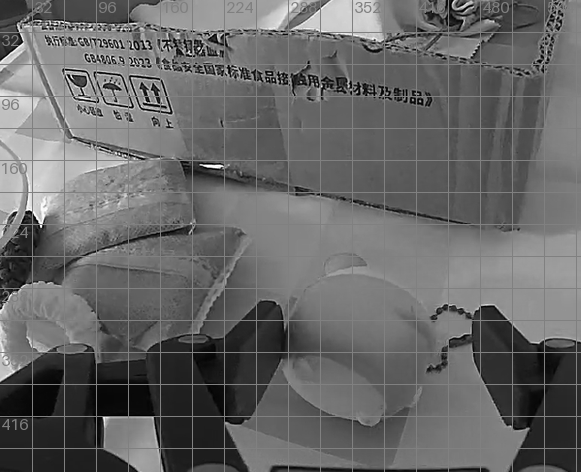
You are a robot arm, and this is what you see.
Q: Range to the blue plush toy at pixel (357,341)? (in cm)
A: The camera is 12.5 cm from the blue plush toy at pixel (357,341).
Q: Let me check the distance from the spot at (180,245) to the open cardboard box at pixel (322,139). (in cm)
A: That's roughly 6.9 cm.
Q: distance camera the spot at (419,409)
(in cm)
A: About 17.7 cm.
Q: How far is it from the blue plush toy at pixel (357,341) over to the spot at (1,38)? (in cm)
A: Straight line: 69.9 cm.
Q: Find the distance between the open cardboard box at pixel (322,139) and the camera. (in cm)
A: Around 21.7 cm.
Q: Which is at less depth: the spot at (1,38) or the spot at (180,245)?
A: Should be the spot at (180,245).
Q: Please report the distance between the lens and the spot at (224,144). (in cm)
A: Its depth is about 24.7 cm.
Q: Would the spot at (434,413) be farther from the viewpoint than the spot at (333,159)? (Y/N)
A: N.
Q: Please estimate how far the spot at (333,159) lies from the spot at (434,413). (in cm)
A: approx 10.6 cm
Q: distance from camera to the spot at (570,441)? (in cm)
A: 6.2 cm or so.
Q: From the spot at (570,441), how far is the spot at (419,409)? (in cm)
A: It comes to 12.0 cm.
